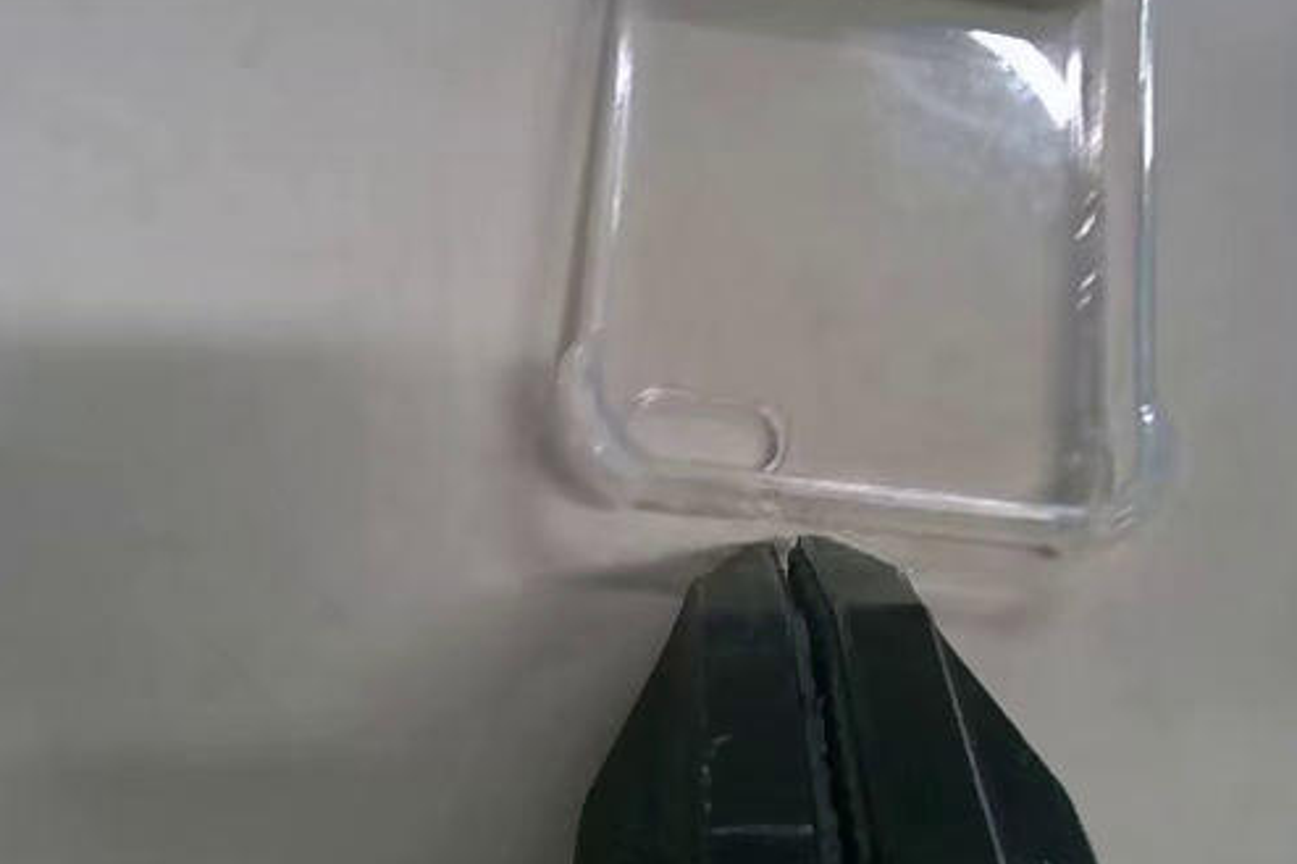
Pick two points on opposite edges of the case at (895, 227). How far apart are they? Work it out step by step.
Physical size ≈ 6.0 cm
Endpoints: (585, 211), (1152, 241)
Size in the image = √((1152 − 585)² + (241 − 211)²) = 568 px
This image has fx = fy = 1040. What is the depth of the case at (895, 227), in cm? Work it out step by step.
Distance = focal length × physical size ÷ size in the image = 1040 × 6.0 ÷ 568 = 11.0 cm
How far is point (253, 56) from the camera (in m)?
0.105
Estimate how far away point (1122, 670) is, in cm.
9.9
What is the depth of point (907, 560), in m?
0.100
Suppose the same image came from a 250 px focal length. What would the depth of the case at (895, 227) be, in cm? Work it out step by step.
Distance = focal length × physical size ÷ size in the image = 250 × 6.0 ÷ 568 = 2.6 cm
